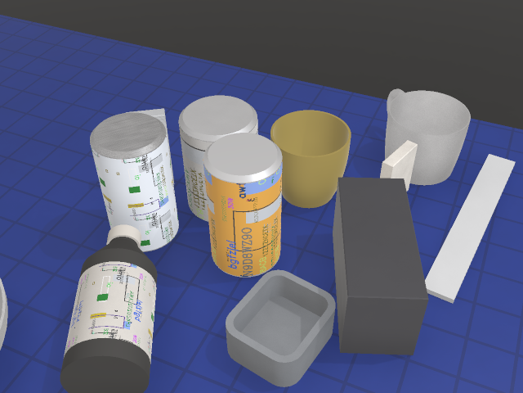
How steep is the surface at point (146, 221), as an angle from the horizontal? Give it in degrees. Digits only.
90
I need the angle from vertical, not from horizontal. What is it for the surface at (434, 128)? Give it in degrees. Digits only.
5
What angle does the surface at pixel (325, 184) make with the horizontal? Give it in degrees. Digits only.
82
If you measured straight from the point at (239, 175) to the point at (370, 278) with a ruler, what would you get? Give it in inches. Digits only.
5.1
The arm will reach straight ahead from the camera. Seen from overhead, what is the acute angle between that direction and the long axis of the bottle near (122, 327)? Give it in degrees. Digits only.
4
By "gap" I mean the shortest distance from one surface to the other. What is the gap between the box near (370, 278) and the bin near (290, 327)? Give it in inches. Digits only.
0.2
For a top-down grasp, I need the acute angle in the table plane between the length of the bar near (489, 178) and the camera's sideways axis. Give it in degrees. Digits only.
59
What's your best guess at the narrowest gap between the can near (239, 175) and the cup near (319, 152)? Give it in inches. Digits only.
1.6
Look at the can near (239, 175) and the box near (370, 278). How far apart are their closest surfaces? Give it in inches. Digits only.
2.0
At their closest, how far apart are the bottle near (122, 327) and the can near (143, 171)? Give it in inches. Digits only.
0.2
